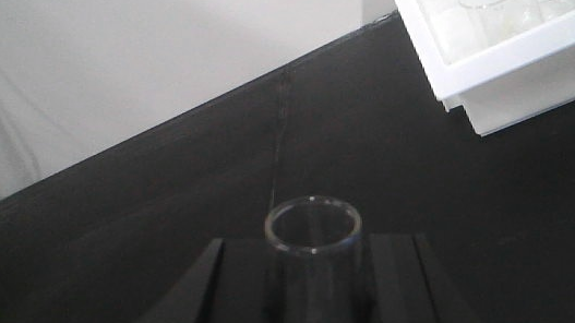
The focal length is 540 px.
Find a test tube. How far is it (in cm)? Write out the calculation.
Position in the image: (314, 318)
Opposite edges: (278, 310), (358, 308)
Apparent span = √((358 - 278)² + (310 - 308)²) = 80 px
True span ≈ 1.4 cm
Distance from the camera = focal length × true span / apparent span = 540 × 1.4 / 80 = 9.4 cm
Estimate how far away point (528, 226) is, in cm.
28.3
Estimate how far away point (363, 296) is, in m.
0.096
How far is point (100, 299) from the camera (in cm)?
43.8
